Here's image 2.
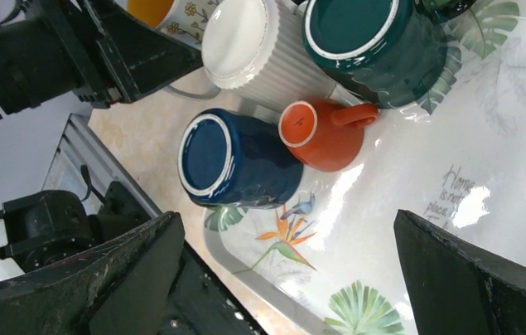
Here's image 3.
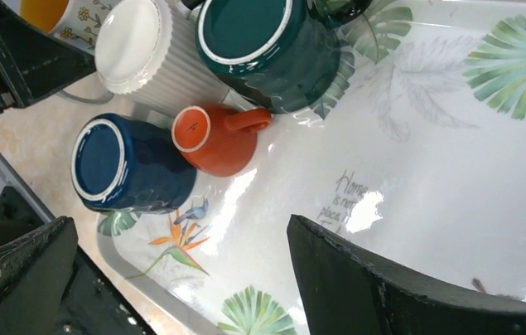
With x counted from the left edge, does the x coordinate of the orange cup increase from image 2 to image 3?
No
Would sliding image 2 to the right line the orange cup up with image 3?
No
